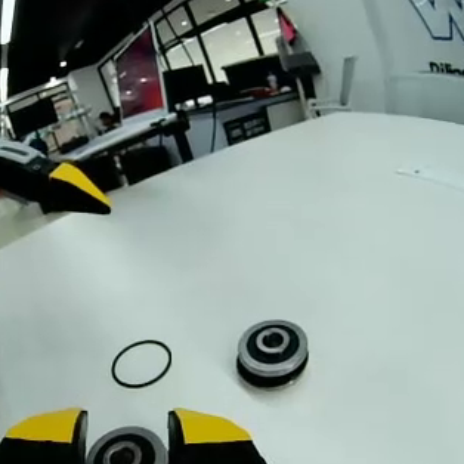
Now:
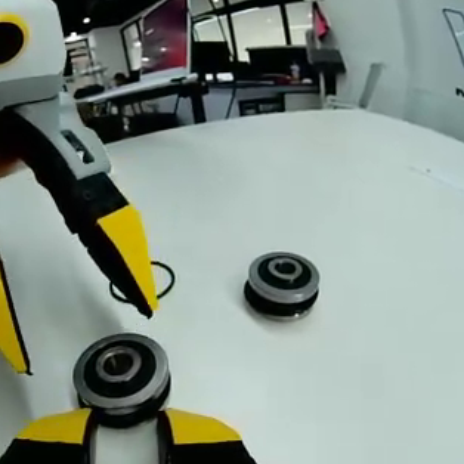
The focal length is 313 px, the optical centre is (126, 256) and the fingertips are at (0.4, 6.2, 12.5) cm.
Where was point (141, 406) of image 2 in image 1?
out of view
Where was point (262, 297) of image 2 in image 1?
[253, 374]
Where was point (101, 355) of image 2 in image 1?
[107, 450]
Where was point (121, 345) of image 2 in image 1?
[124, 439]
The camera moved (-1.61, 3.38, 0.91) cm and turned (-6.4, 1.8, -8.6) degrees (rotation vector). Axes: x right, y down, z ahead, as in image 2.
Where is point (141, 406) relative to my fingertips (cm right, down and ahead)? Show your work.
Match in image 1: out of view, so can't triangulate
Depth by eye ≈ 11.3 cm
Right of the camera ≈ 0.6 cm
Down from the camera ≈ 5.9 cm
From the fingertips = (right, down, depth) - fingertips = (0.6, 5.9, 11.3) - (0.4, 6.2, 12.5) = (0.2, -0.3, -1.2) cm
If I closed now, would that point be between the fingertips? yes
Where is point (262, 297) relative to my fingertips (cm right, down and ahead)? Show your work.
Match in image 1: (253, 374)
Lens distortion: too large to triangulate
Depth by eye ≈ 15.3 cm
Right of the camera ≈ 7.1 cm
Down from the camera ≈ 2.2 cm
From the fingertips = (right, down, depth) - fingertips = (7.1, 2.2, 15.3) - (0.4, 6.2, 12.5) = (6.7, -4.0, 2.8) cm
If I closed now, would that point be between the fingertips? no
